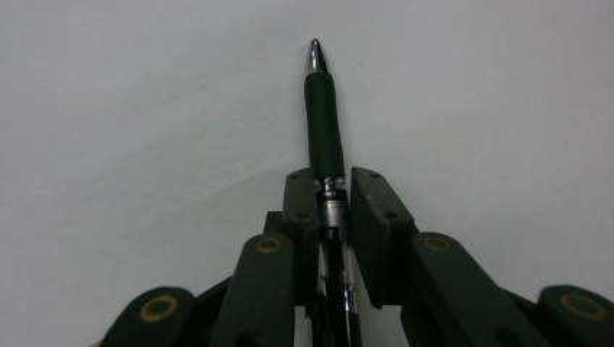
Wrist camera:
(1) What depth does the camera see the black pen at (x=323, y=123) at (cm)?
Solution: Around 9.5 centimeters.
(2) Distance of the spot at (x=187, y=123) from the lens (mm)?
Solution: Around 120 millimeters.
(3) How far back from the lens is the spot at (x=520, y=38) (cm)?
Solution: Around 12.3 centimeters.
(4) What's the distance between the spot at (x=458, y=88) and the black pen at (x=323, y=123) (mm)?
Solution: Around 61 millimeters.
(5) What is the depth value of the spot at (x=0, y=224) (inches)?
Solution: Around 4.5 inches.
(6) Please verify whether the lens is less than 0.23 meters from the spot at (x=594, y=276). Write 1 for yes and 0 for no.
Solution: 1
